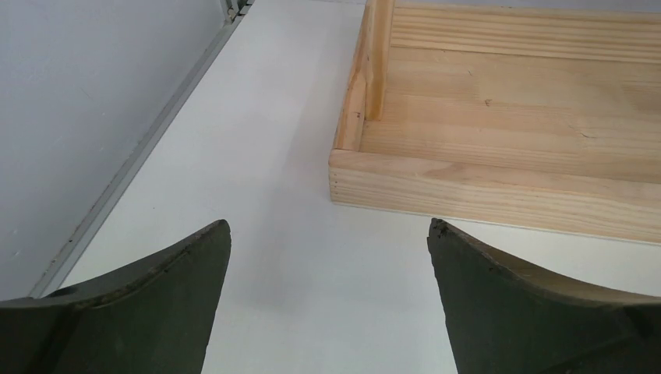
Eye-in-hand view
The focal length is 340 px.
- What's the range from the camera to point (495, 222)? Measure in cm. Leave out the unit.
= 26.1
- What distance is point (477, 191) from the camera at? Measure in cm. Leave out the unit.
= 23.3
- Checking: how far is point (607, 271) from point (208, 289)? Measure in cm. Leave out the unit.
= 27.0
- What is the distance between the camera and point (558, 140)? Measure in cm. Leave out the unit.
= 30.4
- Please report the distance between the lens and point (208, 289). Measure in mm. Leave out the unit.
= 123
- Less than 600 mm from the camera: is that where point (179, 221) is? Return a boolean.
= True
